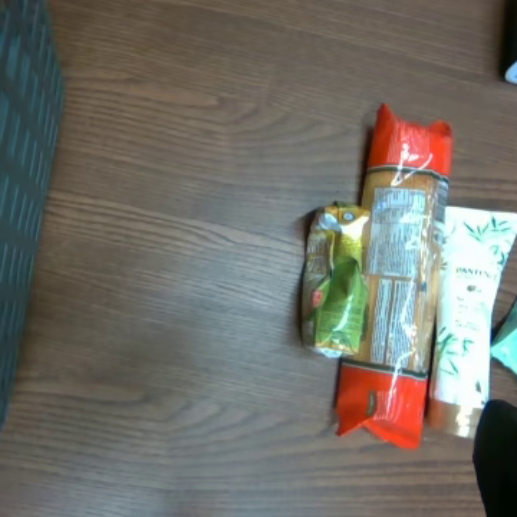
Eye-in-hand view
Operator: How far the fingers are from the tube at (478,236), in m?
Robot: 0.424 metres away.
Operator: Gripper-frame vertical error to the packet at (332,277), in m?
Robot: You'd move 0.116 metres down.
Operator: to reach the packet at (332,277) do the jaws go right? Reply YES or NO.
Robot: YES
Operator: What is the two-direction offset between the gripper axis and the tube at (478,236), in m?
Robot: You'd move 0.240 metres right and 0.101 metres down.
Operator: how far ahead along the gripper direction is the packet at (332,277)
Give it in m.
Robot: Roughly 0.279 metres ahead of the tips.
